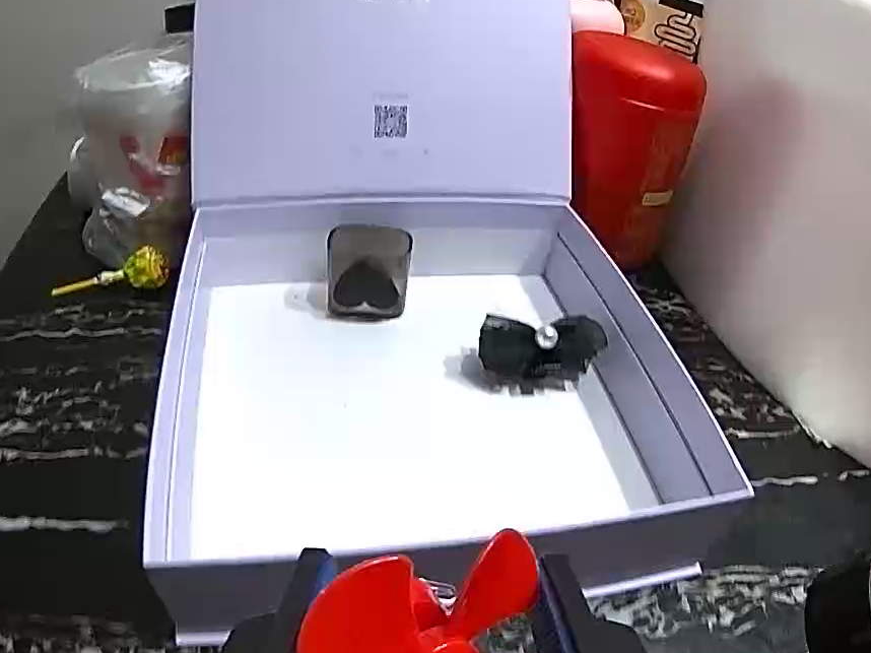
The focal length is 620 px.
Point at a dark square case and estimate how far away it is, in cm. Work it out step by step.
Pixel: (367, 274)
Edges: (370, 224), (370, 320)
Size in the image = 320 - 224 = 96 px
Real size ~ 5.4 cm
Depth = focal length * real size / size in the image = 620 * 5.4 / 96 = 34.9 cm
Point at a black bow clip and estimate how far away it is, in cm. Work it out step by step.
Pixel: (540, 350)
Edges: (476, 353), (598, 354)
Size in the image = sqrt((598 - 476)**2 + (354 - 353)**2) = 122 px
Real size ~ 6.4 cm
Depth = focal length * real size / size in the image = 620 * 6.4 / 122 = 32.5 cm
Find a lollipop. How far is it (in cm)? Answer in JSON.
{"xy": [127, 274], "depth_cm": 34.4}
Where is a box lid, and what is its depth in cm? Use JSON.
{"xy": [386, 46], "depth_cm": 31.2}
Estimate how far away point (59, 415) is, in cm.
28.3
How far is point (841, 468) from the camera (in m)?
0.315
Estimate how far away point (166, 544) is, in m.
0.194
